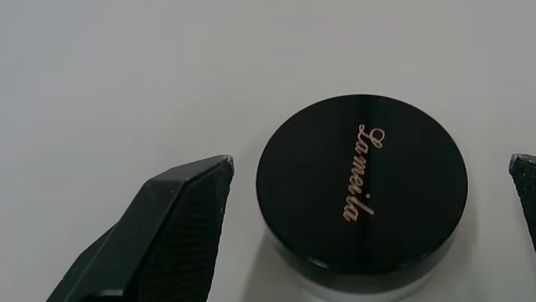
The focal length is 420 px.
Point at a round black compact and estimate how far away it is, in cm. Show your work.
Location: (362, 181)
Edge pixels: (277, 240), (458, 149)
Apparent span = sqrt((458 - 277)^2 + (240 - 149)^2) = 203 px
True span ≈ 5.1 cm
Distance from the camera = focal length * true span / apparent span = 420 * 5.1 / 203 = 10.6 cm
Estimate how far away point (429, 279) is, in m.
0.111
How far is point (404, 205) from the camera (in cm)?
10.1
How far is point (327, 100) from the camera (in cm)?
11.9
